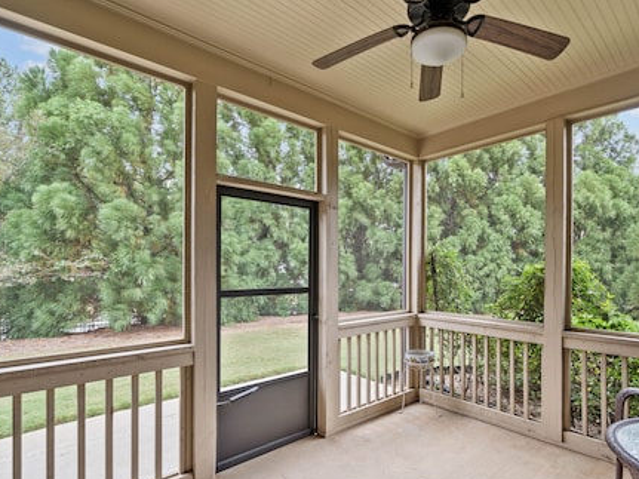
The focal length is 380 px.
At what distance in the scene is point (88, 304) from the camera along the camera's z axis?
237 cm

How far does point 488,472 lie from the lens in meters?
2.47

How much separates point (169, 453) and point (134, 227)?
1.49m

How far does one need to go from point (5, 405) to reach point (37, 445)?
19.3 inches

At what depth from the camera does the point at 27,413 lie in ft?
7.18

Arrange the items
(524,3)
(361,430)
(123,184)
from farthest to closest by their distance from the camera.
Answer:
(361,430) → (123,184) → (524,3)

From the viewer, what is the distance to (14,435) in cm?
210

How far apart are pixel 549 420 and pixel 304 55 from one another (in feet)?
11.3

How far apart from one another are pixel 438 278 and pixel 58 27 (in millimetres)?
3540

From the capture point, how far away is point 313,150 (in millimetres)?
3431

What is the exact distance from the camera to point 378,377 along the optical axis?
375 centimetres

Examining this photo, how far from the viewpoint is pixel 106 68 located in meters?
2.54

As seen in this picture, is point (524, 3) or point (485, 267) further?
point (485, 267)

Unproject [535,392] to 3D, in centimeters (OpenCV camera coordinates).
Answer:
(199, 140, 317)

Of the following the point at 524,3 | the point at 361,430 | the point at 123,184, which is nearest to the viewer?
the point at 524,3

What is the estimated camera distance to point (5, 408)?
2.12 m

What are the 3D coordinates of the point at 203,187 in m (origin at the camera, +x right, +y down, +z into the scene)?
(-0.74, -0.33, 2.70)

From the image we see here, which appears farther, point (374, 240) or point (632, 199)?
point (374, 240)

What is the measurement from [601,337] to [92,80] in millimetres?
3826

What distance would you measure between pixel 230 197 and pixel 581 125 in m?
2.87

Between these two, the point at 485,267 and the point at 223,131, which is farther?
the point at 485,267

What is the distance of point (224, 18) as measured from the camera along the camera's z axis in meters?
2.51

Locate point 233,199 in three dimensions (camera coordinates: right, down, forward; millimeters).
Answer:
(-608, -283, 2967)
